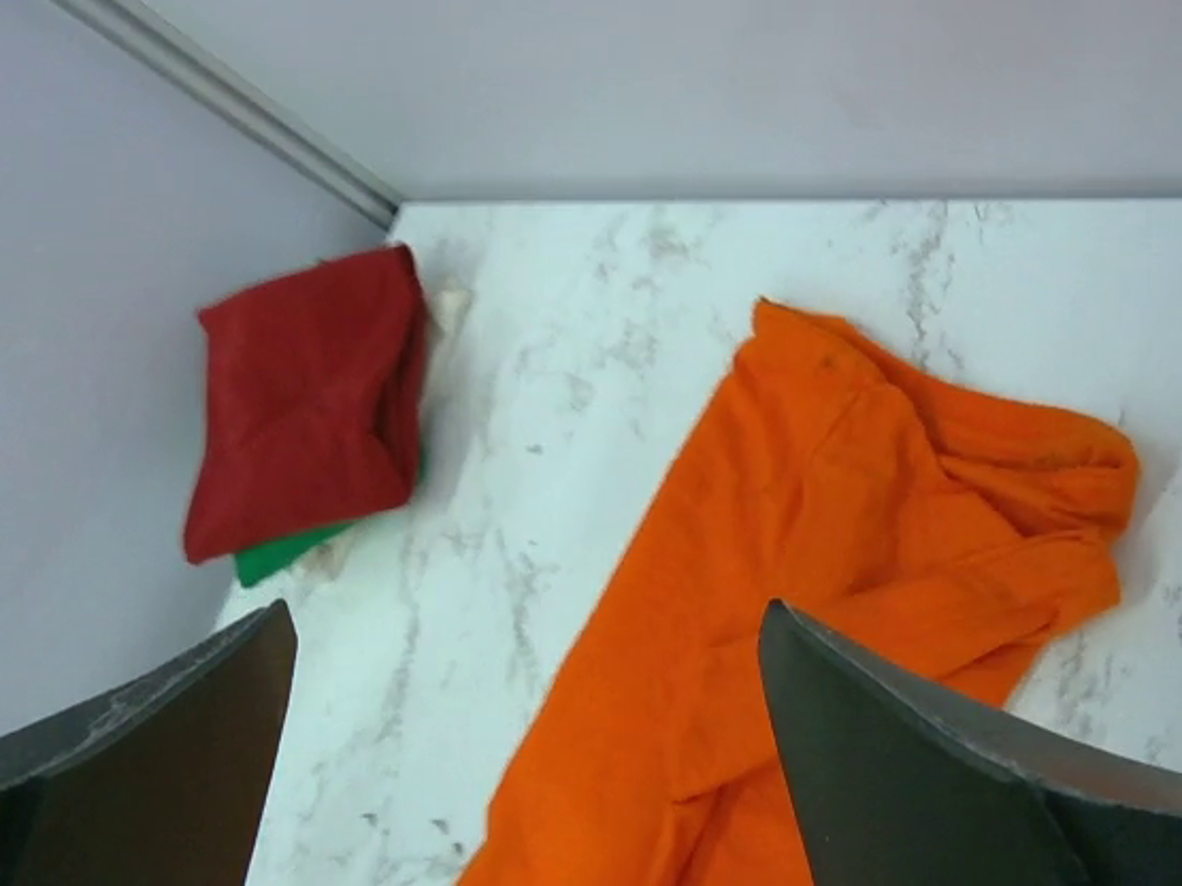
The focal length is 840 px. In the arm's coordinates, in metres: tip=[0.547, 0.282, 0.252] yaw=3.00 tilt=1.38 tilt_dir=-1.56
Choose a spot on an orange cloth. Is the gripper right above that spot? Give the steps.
Orange cloth: pixel (938, 520)
Where the gripper would land: (924, 782)
Offset right in the picture ≈ 0.030 m
Offset up in the picture ≈ 0.094 m
Picture right, in the arm's axes = (cos(yaw), sin(yaw)) = (cos(3.00), sin(3.00)) = (-0.990, 0.141)
Picture up, in the arm's axes = (-sin(yaw), cos(yaw)) = (-0.141, -0.990)
Move = offset right × picture right + offset up × picture up = 0.030 × (-0.990, 0.141) + 0.094 × (-0.141, -0.990) = (-0.043, -0.089) m
Goal = tip + move = (0.547, 0.282) + (-0.043, -0.089) = (0.504, 0.193) m
Length of the move = √((-0.043)² + (-0.089)²) = 0.099 m
Lined up (within 0.02 m)? 0.099 ≥ 0.02, so no
